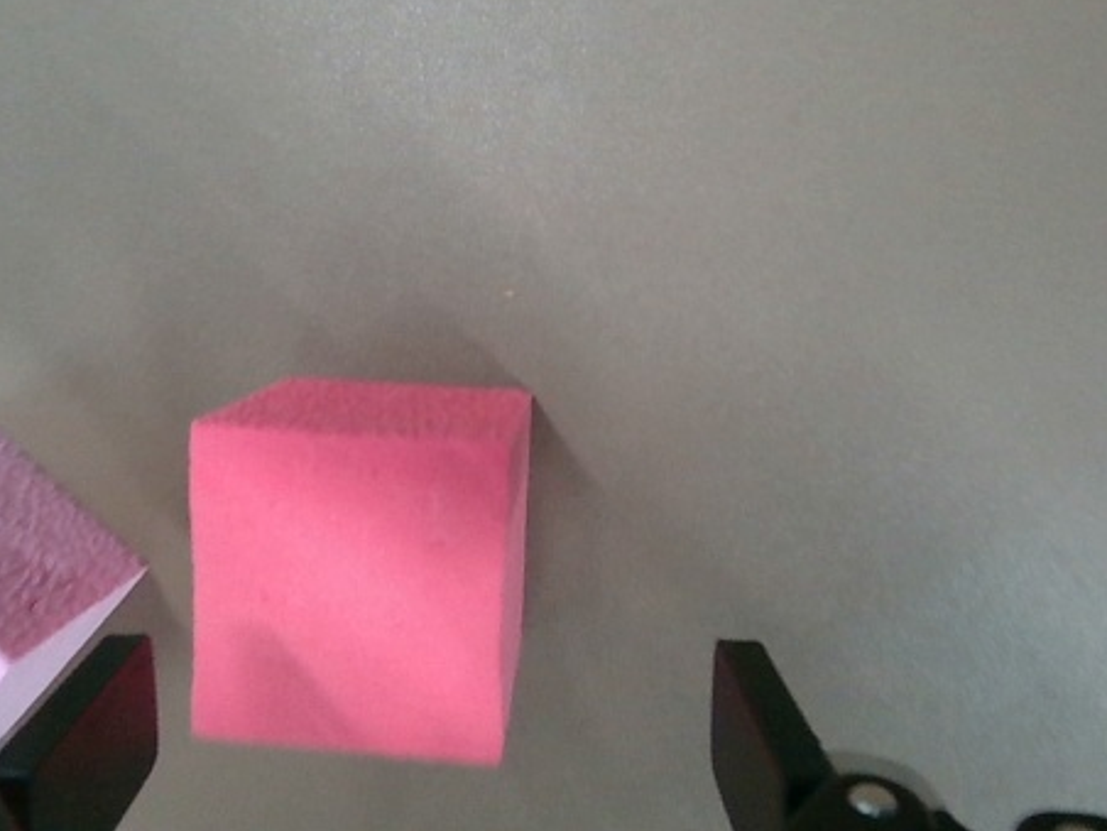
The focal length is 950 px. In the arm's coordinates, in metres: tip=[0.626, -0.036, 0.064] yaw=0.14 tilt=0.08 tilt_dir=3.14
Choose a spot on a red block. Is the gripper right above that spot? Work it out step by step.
Red block: at (353, 565)
Spot straight below the gripper: (441, 668)
Offset right in the picture ≈ -0.015 m
Offset up in the picture ≈ 0.019 m
Picture right, in the arm's axes = (cos(yaw), sin(yaw)) = (cos(0.14), sin(0.14)) = (0.990, 0.140)
Picture up, in the arm's axes = (-sin(yaw), cos(yaw)) = (-0.140, 0.990)
Move = offset right × picture right + offset up × picture up = -0.015 × (0.990, 0.140) + 0.019 × (-0.140, 0.990) = (-0.018, 0.017) m
Goal = tip + move = (0.626, -0.036) + (-0.018, 0.017) = (0.608, -0.019) m
Distance to move = √((-0.018)² + 0.017²) = 0.025 m
Lined up (within 0.02 m)? 0.025 ≥ 0.02, so no
